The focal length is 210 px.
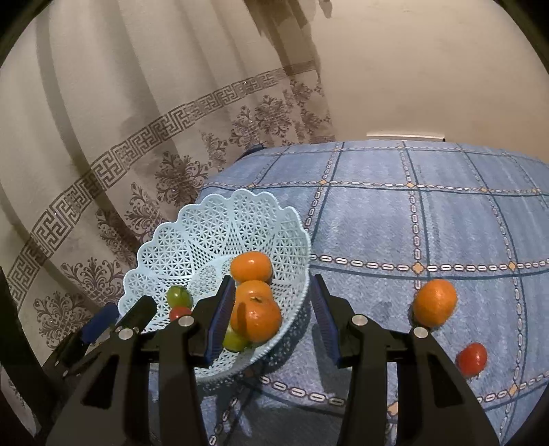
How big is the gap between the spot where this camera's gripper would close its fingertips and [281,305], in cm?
5.3

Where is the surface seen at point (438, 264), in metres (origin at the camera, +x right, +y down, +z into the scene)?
(0.161, 0.038, 0.156)

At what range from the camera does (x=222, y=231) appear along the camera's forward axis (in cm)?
26.8

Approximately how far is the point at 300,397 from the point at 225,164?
0.54 meters

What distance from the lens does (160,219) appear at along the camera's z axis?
339 mm

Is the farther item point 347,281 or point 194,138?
point 194,138

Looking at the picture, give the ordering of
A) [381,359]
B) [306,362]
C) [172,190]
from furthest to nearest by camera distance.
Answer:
[172,190]
[306,362]
[381,359]

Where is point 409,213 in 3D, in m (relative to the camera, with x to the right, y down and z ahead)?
(0.161, -0.015, 0.210)

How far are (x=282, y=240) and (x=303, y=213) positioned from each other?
0.07 metres

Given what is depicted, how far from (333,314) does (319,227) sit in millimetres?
164

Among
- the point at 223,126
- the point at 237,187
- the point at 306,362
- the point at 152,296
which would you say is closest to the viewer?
the point at 306,362

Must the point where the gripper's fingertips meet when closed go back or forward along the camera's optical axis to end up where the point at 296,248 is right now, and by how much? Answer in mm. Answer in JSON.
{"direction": "forward", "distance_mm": 58}

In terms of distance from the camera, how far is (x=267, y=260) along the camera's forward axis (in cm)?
20.1

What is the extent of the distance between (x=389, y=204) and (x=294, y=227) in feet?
0.43

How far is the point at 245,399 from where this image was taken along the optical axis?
13.1 cm

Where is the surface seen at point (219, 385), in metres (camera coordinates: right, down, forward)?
(-0.047, 0.143, 0.145)

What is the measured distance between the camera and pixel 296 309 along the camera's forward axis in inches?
5.13

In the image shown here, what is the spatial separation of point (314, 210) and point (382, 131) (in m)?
0.88

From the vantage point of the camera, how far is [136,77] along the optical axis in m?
0.26

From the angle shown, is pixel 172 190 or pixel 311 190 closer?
pixel 311 190

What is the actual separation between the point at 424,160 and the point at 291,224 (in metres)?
0.27

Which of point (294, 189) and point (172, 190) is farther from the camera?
point (172, 190)

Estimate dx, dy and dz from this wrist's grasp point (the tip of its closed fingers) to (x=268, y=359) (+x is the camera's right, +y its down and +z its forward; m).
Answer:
(-0.005, 0.077, 0.025)

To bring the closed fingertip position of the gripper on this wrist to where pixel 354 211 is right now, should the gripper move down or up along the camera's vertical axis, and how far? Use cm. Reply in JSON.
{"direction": "up", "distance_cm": 5.4}

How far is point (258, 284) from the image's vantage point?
0.588 ft

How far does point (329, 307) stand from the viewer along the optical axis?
0.09m

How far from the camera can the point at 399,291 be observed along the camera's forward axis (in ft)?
0.52
